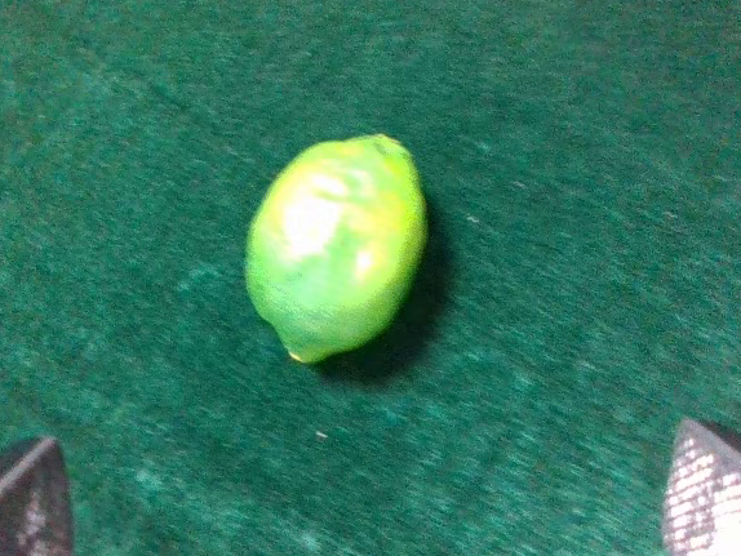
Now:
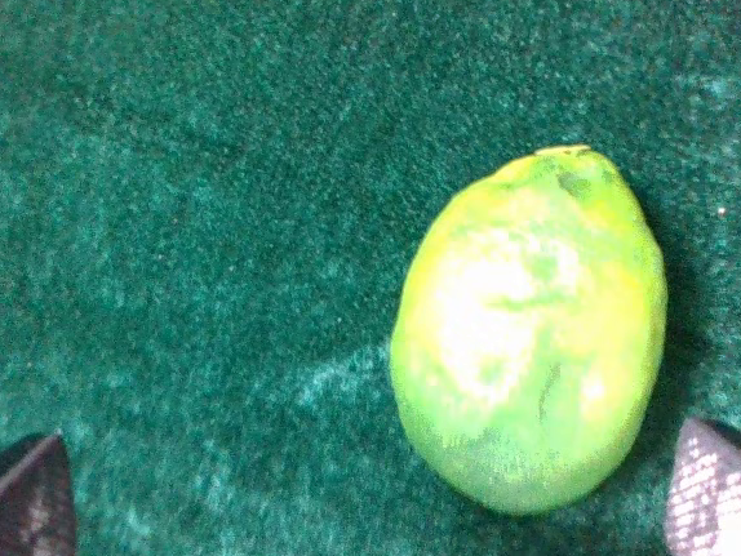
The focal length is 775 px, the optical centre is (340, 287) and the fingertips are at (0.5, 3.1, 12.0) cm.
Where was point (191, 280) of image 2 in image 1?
[124, 186]
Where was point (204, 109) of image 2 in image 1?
[168, 76]
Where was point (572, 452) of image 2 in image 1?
[346, 297]
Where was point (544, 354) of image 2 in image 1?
[342, 229]
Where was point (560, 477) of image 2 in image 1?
[337, 314]
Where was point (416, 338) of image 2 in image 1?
[269, 211]
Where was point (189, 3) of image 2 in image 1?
[179, 11]
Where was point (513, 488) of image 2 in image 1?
[307, 315]
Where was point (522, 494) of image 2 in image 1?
[312, 321]
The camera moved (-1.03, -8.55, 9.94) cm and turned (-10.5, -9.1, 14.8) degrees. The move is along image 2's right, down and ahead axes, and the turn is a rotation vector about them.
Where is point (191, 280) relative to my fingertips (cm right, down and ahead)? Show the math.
In image 1: (124, 186)
Lens distortion: small
Without the rotation = (124, 186) rotated by (10.5, 9.1, -14.8) degrees = (209, 88)
Parallax in y = 88 - 280 = -192 px
Pixels from centre = 88 - 287 = -199 px
Depth = (focal length × move down - pixels from centre × move ahead) / parallax = (775 × (-8.55) - (-199) × 9.94) / (-192) = (-6626.25 - (-1978.06)) / (-192) = -4648.19 / (-192) = 24.2 cm
Right of the camera = (x - centre x) × depth / focal length = (191 - 340) × 24.2 / 775 = -4.7 cm
Down from the camera = (y - centre y) × depth / focal length = (280 - 287) × 24.2 / 775 = -0.2 cm
Offset = (right, down, depth) - fingertips = (-4.7, -0.2, 24.2) - (0.5, 3.1, 12.0) = (-5.2, -3.3, 12.2) cm
If I closed now, would that point be between the fingertips? no
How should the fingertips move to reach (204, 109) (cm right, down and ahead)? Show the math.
In image 1: (168, 76)
Lens distortion: small
Without the rotation = (168, 76) rotated by (10.5, 9.1, -14.8) degrees = (218, -38)
Parallax in y = -38 - 109 = -147 px
Pixels from centre = -38 - 287 = -325 px
Depth = (focal length × move down - pixels from centre × move ahead) / parallax = (775 × (-8.55) - (-325) × 9.94) / (-147) = (-6626.25 - (-3230.5)) / (-147) = -3395.75 / (-147) = 23.1 cm
Right of the camera = (x - centre x) × depth / focal length = (204 - 340) × 23.1 / 775 = -4.1 cm
Down from the camera = (y - centre y) × depth / focal length = (109 - 287) × 23.1 / 775 = -5.3 cm
Offset = (right, down, depth) - fingertips = (-4.1, -5.3, 23.1) - (0.5, 3.1, 12.0) = (-4.6, -8.4, 11.1) cm
If I closed now, would that point be between the fingertips? no
